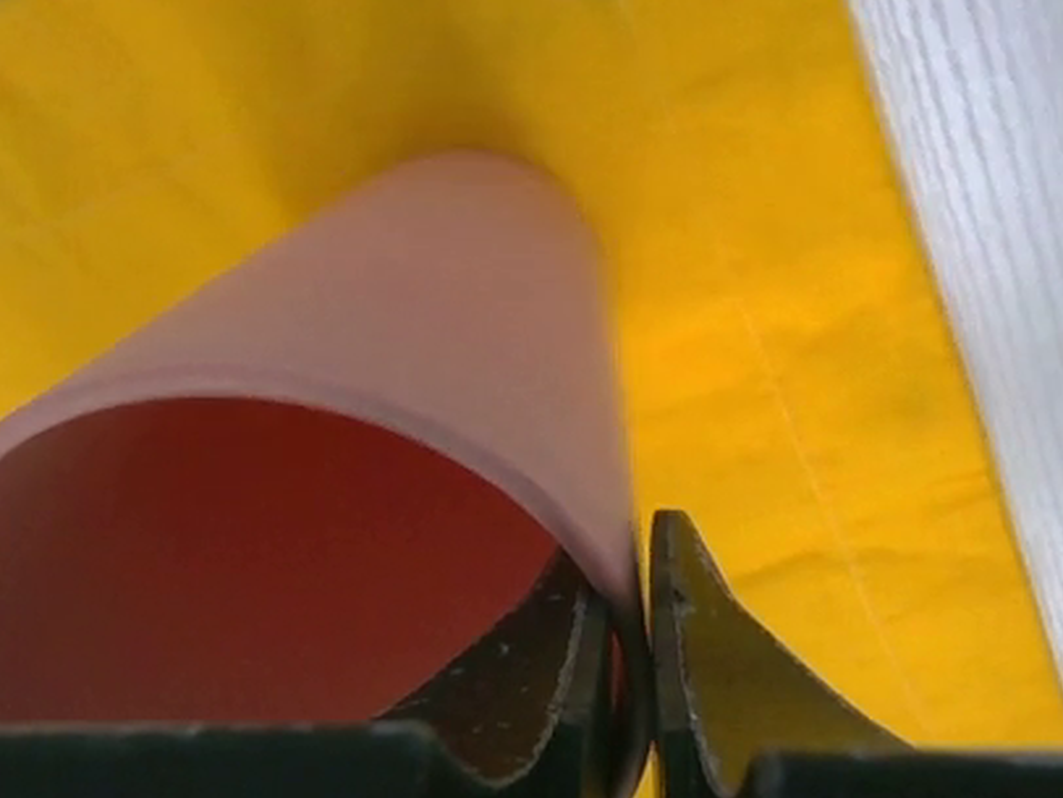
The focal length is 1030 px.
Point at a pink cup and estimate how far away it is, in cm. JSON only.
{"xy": [302, 487], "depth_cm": 18.2}
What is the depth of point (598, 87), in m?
0.205
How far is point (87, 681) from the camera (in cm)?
13.3
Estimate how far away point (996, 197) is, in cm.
22.1
